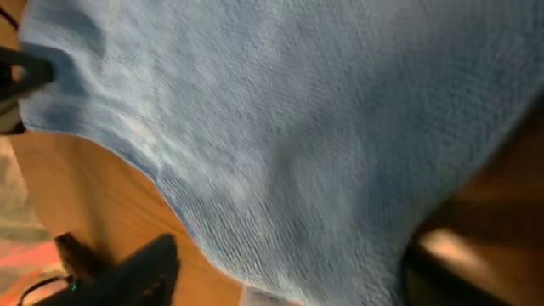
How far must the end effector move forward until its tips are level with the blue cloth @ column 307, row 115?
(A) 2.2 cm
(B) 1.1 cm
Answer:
A
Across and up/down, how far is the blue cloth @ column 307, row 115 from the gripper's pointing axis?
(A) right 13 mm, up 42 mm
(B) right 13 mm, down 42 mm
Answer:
A
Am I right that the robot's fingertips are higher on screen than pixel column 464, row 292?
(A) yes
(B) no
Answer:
A
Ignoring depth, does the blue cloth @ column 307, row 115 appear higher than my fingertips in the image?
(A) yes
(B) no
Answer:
A
